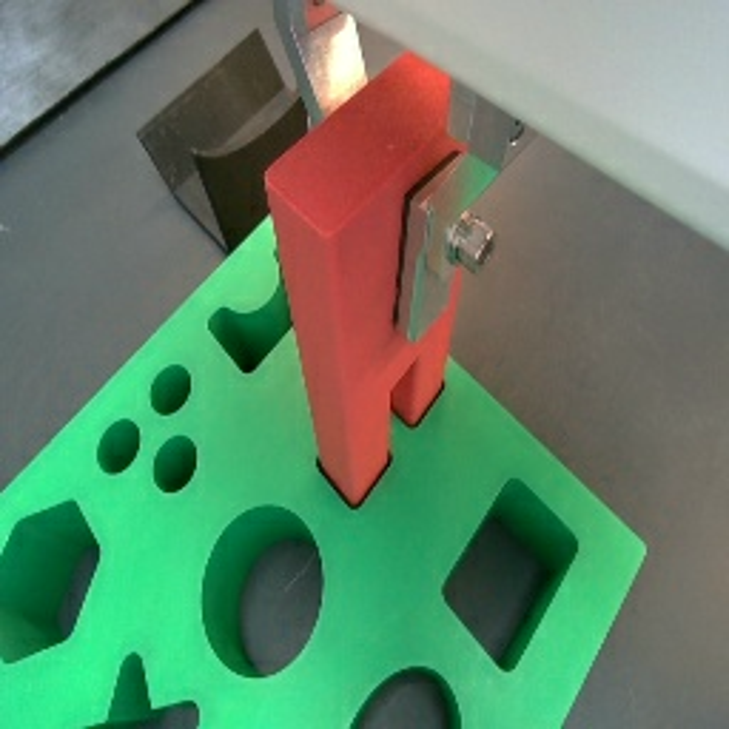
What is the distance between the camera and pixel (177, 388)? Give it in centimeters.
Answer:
about 24.2 cm
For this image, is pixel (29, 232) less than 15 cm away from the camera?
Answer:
no
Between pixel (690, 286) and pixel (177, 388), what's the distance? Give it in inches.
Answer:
about 12.5 in
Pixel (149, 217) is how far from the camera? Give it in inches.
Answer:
about 13.5 in
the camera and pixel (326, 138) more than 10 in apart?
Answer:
no
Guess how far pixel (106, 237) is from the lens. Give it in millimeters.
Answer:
about 339 mm
